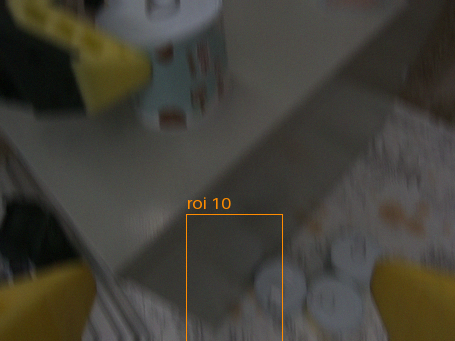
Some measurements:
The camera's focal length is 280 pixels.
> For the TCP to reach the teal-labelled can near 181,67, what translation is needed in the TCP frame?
Left by 3 cm, then up by 6 cm, then forward by 10 cm
